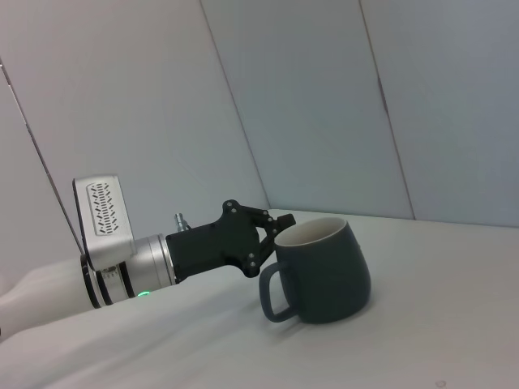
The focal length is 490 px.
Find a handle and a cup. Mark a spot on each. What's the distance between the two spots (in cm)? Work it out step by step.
Handle: pixel (265, 295), depth ~ 47.7 cm
Cup: pixel (321, 267), depth ~ 46.6 cm
Gap across the image ~ 6.1 cm
Depth gap = 47.7 - 46.6 = 1.1 cm
Total distance = sqrt(gap across the image**2 + depth gap**2) = sqrt(6.1**2 + 1.1**2) = 6.2 cm
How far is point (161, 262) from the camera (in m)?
0.47
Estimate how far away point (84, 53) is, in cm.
82.6
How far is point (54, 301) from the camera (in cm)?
44.5
